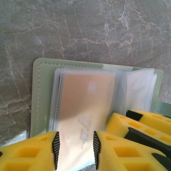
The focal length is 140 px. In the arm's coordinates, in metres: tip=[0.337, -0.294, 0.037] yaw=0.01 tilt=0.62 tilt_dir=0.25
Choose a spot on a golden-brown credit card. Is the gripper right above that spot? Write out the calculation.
Golden-brown credit card: pixel (87, 96)
Spot straight below the gripper: (64, 126)
Error right in the picture: about 0.021 m
Error up in the picture: about 0.019 m
Picture right, in the arm's axes = (cos(yaw), sin(yaw)) = (cos(0.01), sin(0.01)) = (1.000, 0.010)
Picture up, in the arm's axes = (-sin(yaw), cos(yaw)) = (-0.010, 1.000)
Move = error right * picture right + error up * picture up = 0.021 * (1.000, 0.010) + 0.019 * (-0.010, 1.000) = (0.021, 0.019) m
New position = tip + move = (0.337, -0.294) + (0.021, 0.019) = (0.358, -0.275) m
Distance to move = sqrt(0.021^2 + 0.019^2) = 0.028 m
Lined up (within 0.02 m)? 0.028 >= 0.02, so no
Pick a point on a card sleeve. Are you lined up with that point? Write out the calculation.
Card sleeve: pixel (55, 107)
Spot straight below the gripper: (64, 126)
Error right in the picture: about -0.005 m
Error up in the picture: about 0.017 m
Picture right, in the arm's axes = (cos(yaw), sin(yaw)) = (cos(0.01), sin(0.01)) = (1.000, 0.010)
Picture up, in the arm's axes = (-sin(yaw), cos(yaw)) = (-0.010, 1.000)
Move = error right * picture right + error up * picture up = -0.005 * (1.000, 0.010) + 0.017 * (-0.010, 1.000) = (-0.005, 0.017) m
New position = tip + move = (0.337, -0.294) + (-0.005, 0.017) = (0.332, -0.277) m
Distance to move = sqrt((-0.005)^2 + 0.017^2) = 0.018 m
Lined up (within 0.02 m)? 0.018 < 0.02, so yes
